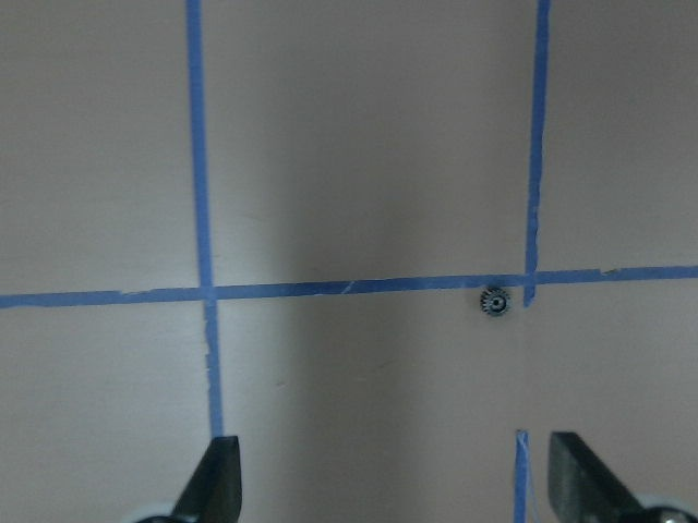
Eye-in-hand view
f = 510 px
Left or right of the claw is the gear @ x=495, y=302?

right

